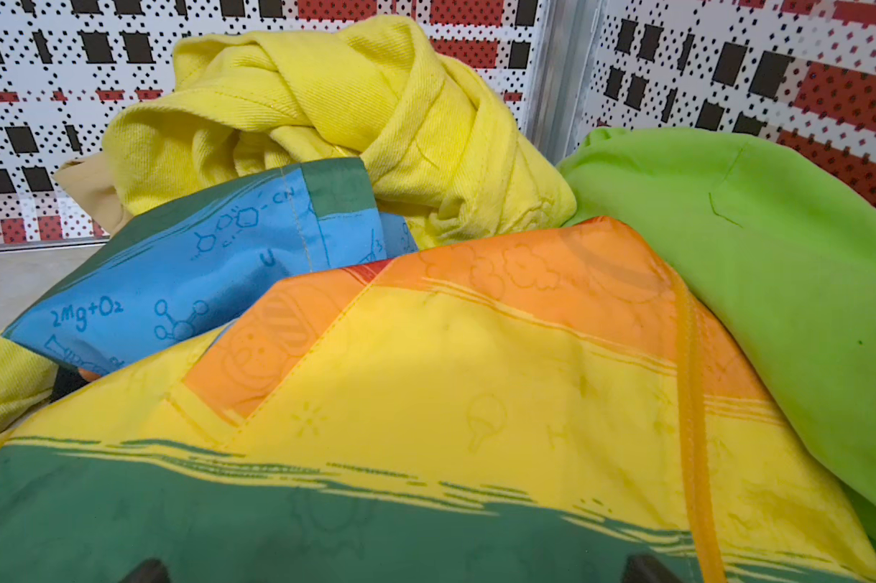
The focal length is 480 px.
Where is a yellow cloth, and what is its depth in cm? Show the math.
Location: (338, 110)
Opposite edges: (114, 118), (524, 138)
Size in pixels = sqrt((524 - 114)**2 + (138 - 118)**2) = 410 px
Real size ~ 19.7 cm
Distance = focal length * real size / size in pixels = 480 * 19.7 / 410 = 23.1 cm
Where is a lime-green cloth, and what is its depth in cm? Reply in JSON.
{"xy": [823, 282], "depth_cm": 18.0}
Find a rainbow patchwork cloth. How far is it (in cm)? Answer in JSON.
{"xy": [376, 416], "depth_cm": 13.9}
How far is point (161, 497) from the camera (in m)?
0.129
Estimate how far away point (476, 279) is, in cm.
16.2
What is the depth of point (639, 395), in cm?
16.9
